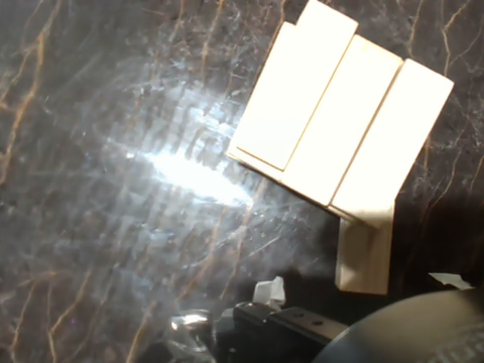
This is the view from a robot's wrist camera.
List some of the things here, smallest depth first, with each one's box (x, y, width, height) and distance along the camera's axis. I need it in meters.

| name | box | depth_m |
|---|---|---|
| light wooden block | [281, 35, 121, 171] | 0.208 |
| light wooden block | [227, 22, 69, 158] | 0.208 |
| light wooden block | [236, 0, 121, 170] | 0.208 |
| light wooden block | [332, 59, 121, 168] | 0.210 |
| light wooden block | [336, 206, 58, 88] | 0.235 |

